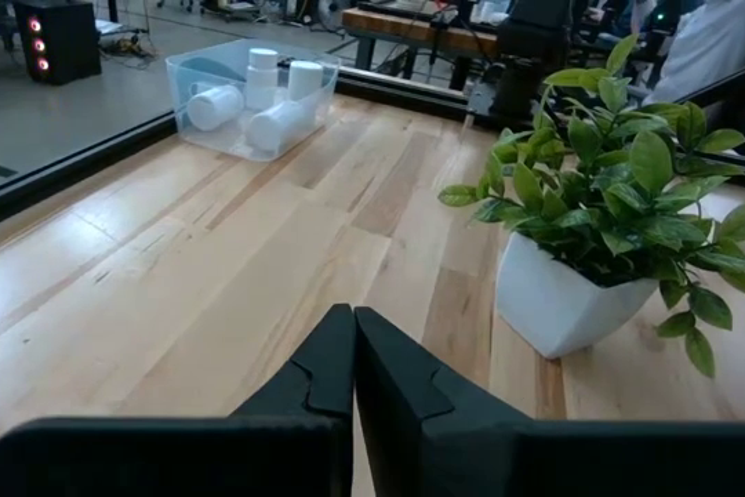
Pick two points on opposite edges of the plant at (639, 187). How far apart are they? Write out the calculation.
Physical size ≈ 11.1 cm
Opposite edges: (582, 275), (694, 105)
Size in the image = sqrt((694 - 582)^2 + (275 - 105)^2) = 204 px
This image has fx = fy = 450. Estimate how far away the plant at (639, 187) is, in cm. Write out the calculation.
Depth = focal length * physical size / size in the image = 450 * 11.1 / 204 = 24.5 cm
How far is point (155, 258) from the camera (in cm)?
33.6
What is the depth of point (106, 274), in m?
0.32
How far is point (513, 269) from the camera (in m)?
0.29
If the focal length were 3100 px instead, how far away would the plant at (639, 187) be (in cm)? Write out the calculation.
Depth = focal length * physical size / size in the image = 3100 * 11.1 / 204 = 168.7 cm
